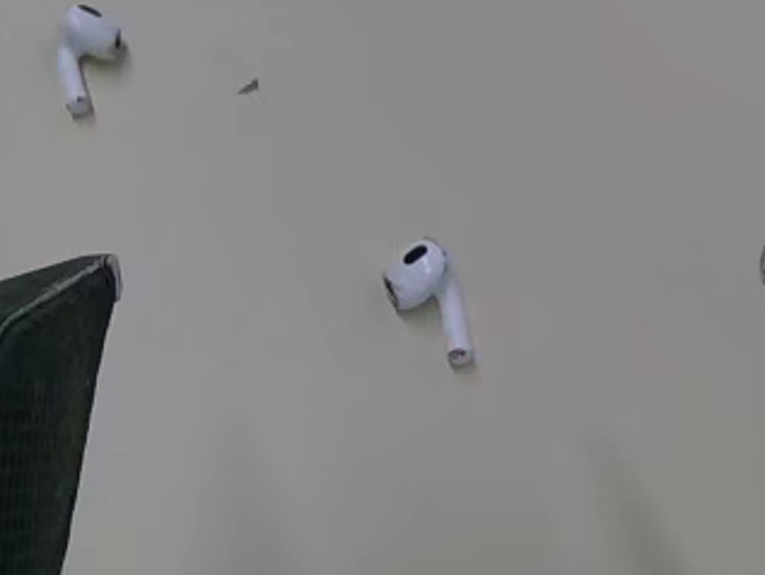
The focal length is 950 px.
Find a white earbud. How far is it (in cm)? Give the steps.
Position in the image: (95, 37)
Endpoints: (63, 87), (103, 16)
Span in the image = sqrt((103 - 63)^2 + (87 - 16)^2) = 81 px
Actual span ≈ 2.1 cm
Depth = focal length * actual span / span in the image = 950 * 2.1 / 81 = 24.6 cm
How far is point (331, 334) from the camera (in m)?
0.22
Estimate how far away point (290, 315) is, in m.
0.22
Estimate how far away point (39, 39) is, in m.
0.25
